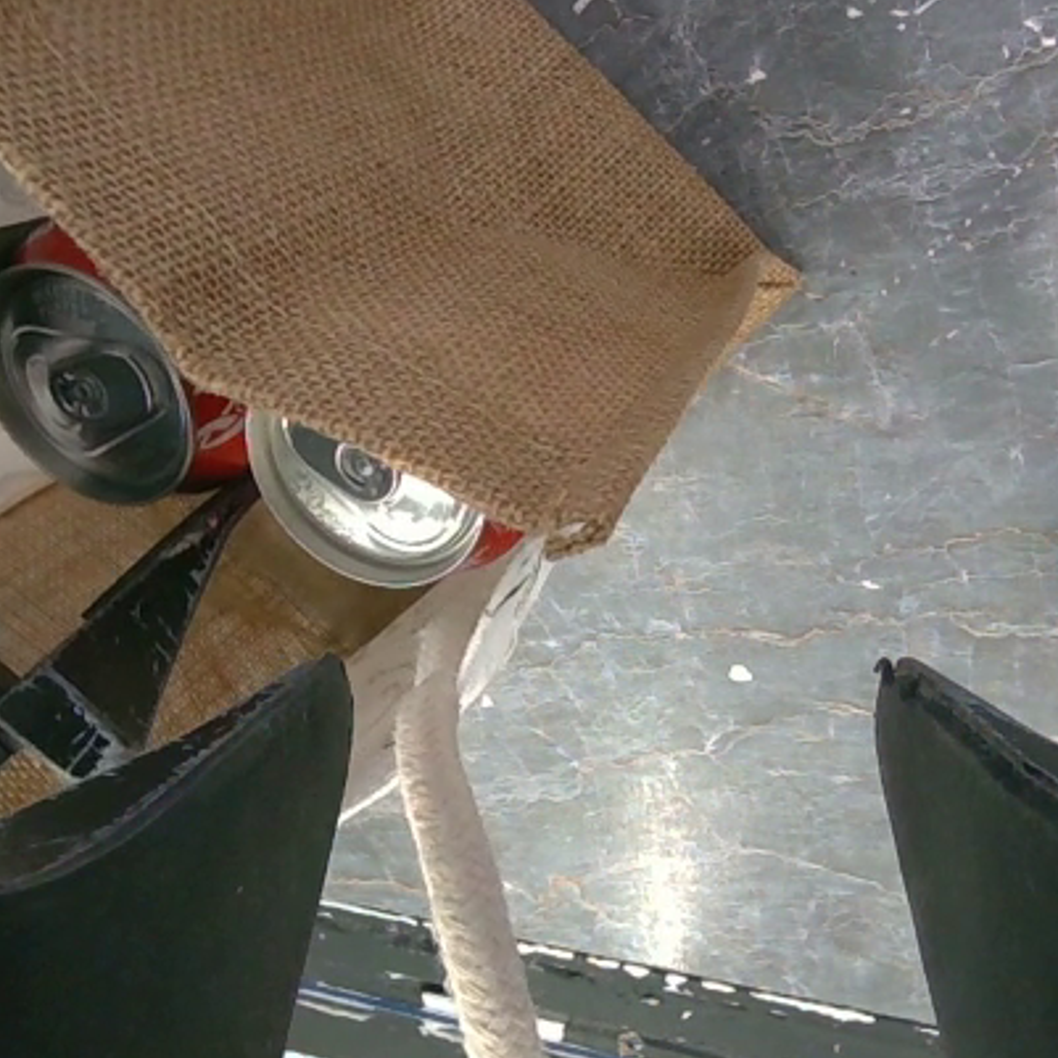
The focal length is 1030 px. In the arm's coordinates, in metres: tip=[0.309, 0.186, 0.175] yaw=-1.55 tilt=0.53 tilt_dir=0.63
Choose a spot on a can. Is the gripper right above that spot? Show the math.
Can: at (85, 391)
Going straight down, the gripper lands at: (799, 391)
Error right in the picture ≈ -0.129 m
Error up in the picture ≈ 0.021 m
Picture right, in the arm's axes = (cos(yaw), sin(yaw)) = (cos(-1.55), sin(-1.55)) = (0.021, -1.000)
Picture up, in the arm's axes = (-sin(yaw), cos(yaw)) = (1.000, 0.021)
Move = error right · picture right + error up · picture up = -0.129 · (0.021, -1.000) + 0.021 · (1.000, 0.021) = (0.018, 0.129) m
Target = tip + move = (0.309, 0.186) + (0.018, 0.129) = (0.327, 0.315) m
Length of the move = √(0.018² + 0.129²) = 0.130 m
Lined up (within 0.02 m)? 0.130 ≥ 0.02, so no
